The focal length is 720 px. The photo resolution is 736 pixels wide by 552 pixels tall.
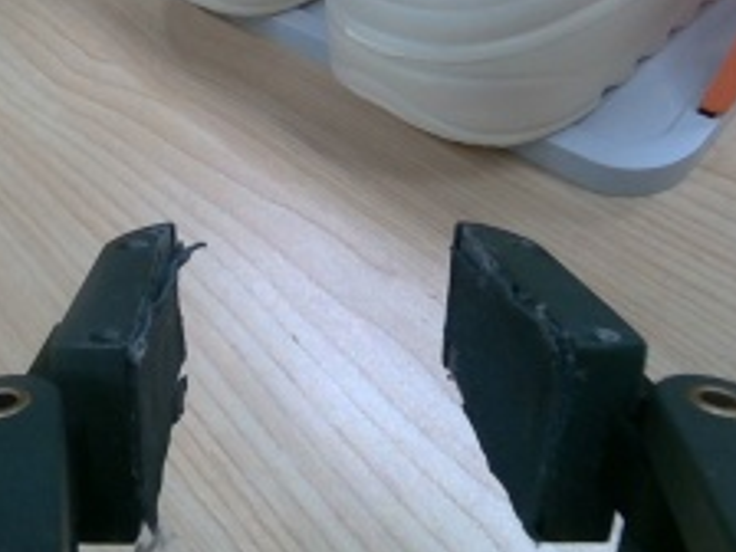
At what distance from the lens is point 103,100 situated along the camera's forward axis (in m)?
0.268

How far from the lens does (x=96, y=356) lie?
6.9 centimetres

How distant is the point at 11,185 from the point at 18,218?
0.017 m

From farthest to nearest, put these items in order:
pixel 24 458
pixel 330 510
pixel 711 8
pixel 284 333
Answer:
pixel 711 8, pixel 284 333, pixel 330 510, pixel 24 458

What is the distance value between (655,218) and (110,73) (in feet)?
0.673

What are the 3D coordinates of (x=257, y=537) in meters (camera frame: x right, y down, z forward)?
(-0.028, 0.065, 0.179)

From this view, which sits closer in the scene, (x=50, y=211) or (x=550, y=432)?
(x=550, y=432)

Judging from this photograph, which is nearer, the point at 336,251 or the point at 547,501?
the point at 547,501

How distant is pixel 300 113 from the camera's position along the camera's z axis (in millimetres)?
252

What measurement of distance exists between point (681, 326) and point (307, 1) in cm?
16.8

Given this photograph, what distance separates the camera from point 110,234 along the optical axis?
23.3 centimetres

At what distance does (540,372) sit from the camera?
3.16 inches

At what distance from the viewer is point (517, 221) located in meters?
0.220

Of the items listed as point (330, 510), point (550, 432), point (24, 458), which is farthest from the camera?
point (330, 510)

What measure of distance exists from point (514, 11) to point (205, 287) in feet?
0.383

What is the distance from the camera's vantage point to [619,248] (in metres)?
0.212

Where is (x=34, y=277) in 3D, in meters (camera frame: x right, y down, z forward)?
(-0.112, 0.001, 0.227)

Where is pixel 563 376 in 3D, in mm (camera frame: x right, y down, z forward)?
(19, 10, 77)

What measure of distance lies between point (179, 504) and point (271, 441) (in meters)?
0.029

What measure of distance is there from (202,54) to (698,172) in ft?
0.586

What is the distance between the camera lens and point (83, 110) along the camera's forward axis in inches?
10.48

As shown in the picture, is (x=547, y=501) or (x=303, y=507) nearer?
(x=547, y=501)

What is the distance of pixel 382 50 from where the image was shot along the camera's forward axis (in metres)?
0.193
